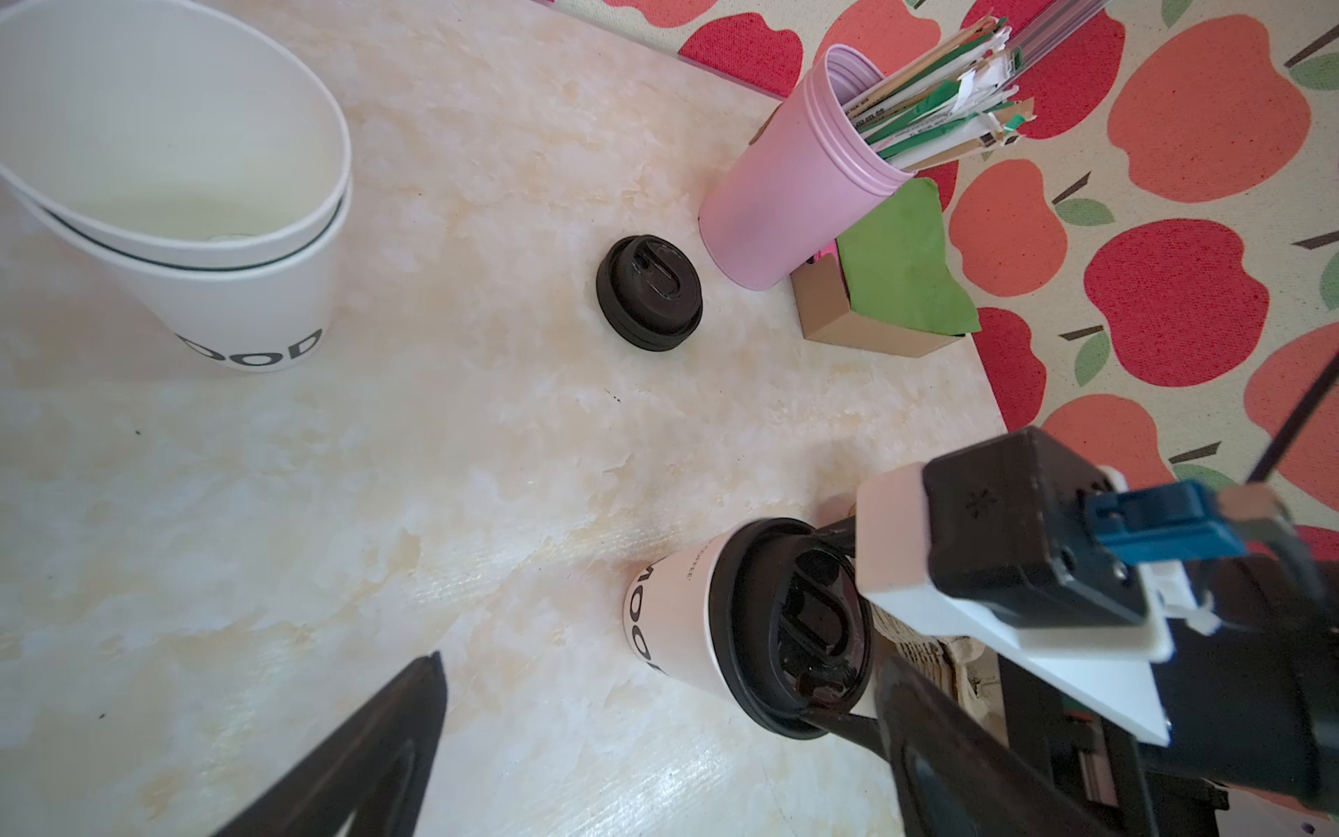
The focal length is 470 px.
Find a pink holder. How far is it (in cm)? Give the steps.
Location: (806, 181)
Opposite edges: (761, 133), (855, 221)
Size in the image = √((855 - 761)² + (221 - 133)²) = 129 px
True size ≈ 9.9 cm
Depth = focal length · true size / size in the image = 470 · 9.9 / 129 = 36.1 cm
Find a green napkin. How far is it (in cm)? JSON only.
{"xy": [904, 286], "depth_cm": 53.5}
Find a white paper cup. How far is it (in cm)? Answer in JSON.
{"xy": [174, 134], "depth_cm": 18.7}
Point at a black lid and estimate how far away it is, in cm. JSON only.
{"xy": [648, 289], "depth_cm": 35.2}
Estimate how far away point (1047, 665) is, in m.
0.103
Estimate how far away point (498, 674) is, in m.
0.255
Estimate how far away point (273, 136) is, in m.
0.194
